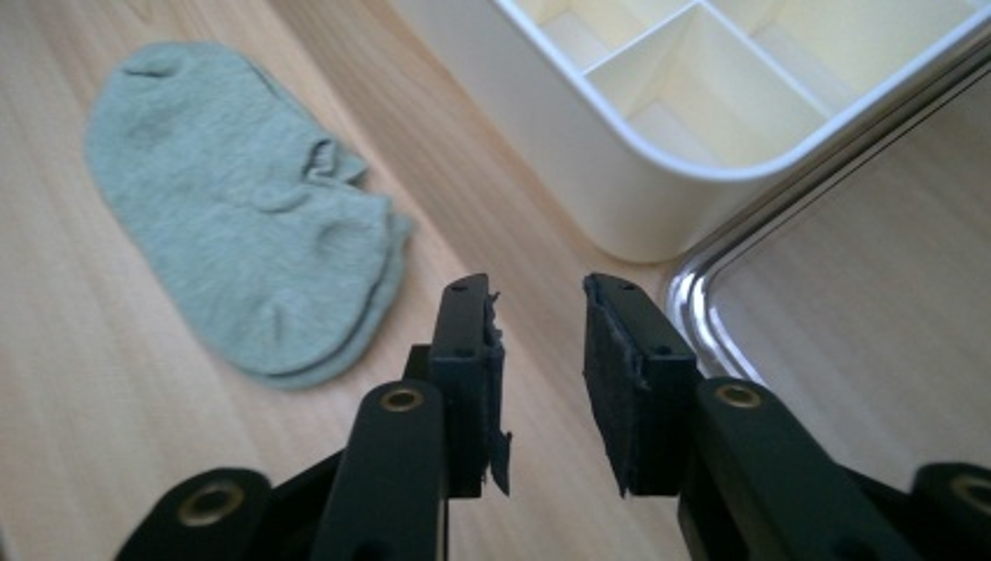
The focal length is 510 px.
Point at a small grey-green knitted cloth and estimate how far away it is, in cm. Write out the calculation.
Location: (269, 244)
Edges: (163, 286), (320, 129)
Span in pixels = √((320 - 163)² + (286 - 129)²) = 222 px
Physical span ≈ 8.5 cm
Depth = focal length · physical span / span in pixels = 510 · 8.5 / 222 = 19.5 cm
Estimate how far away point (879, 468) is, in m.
0.16
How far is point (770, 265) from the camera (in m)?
0.18
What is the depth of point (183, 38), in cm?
22.4
